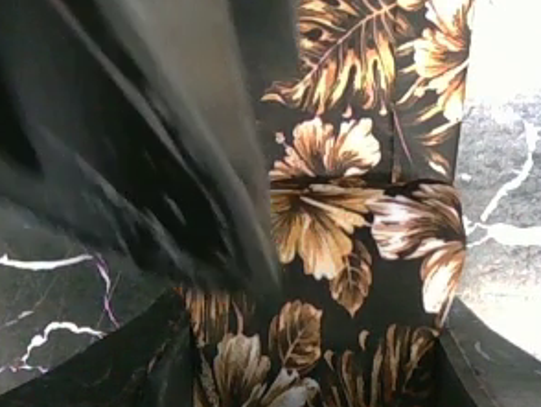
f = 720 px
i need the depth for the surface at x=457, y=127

138 millimeters

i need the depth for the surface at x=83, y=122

69 millimeters

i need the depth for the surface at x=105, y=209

81 millimeters

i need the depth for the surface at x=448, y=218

113 millimeters

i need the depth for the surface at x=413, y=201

115 millimeters

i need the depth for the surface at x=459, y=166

147 millimeters

